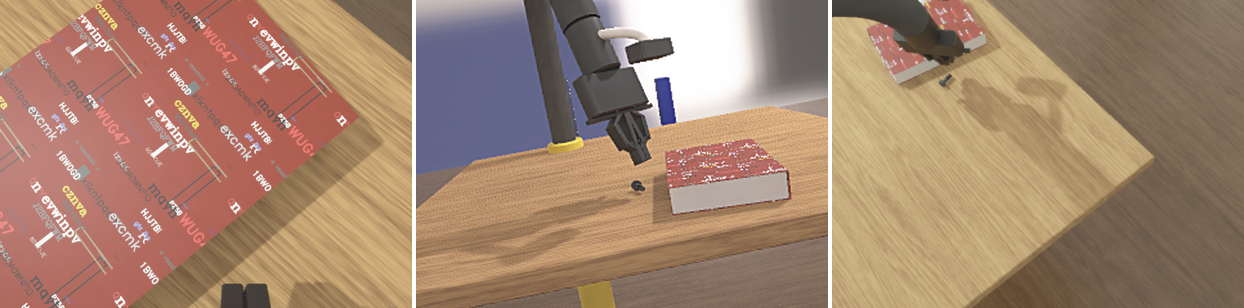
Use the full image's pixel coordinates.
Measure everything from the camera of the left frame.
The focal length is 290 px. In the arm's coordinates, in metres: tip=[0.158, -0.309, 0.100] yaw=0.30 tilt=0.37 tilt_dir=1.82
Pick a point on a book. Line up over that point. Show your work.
Book: at (142, 151)
Spot straight below the gripper: (240, 278)
Offset right in the picture ~ -0.051 m
Offset up in the picture ~ 0.071 m
Picture right, in the arm's axes = (cos(yaw), sin(yaw)) = (cos(0.30), sin(0.30)) = (0.955, 0.296)
Picture up, in the arm's axes = (-sin(yaw), cos(yaw)) = (-0.296, 0.955)
Move = offset right * picture right + offset up * picture up = -0.051 * (0.955, 0.296) + 0.071 * (-0.296, 0.955) = (-0.070, 0.053) m
Target = tip + move = (0.158, -0.309) + (-0.070, 0.053) = (0.088, -0.256) m
Distance to move = sqrt((-0.070)**2 + 0.053**2) = 0.088 m
Lined up before moving (within 0.02 m)? 0.088 >= 0.02, so no
